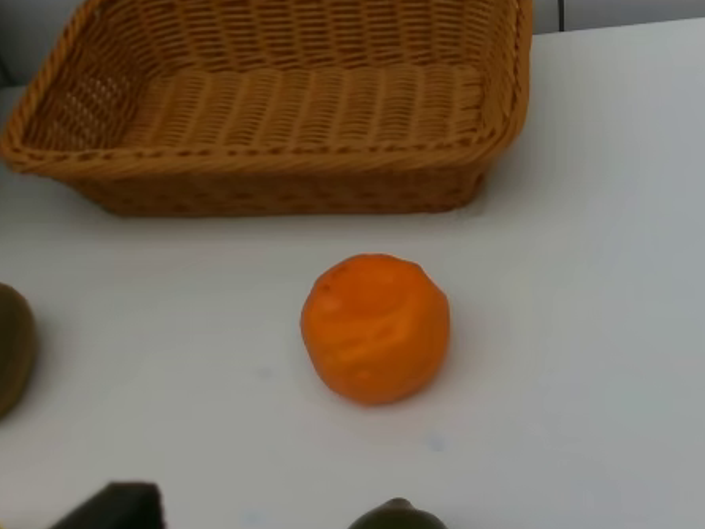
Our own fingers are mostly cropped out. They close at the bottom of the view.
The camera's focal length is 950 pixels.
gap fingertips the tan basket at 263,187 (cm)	43.8
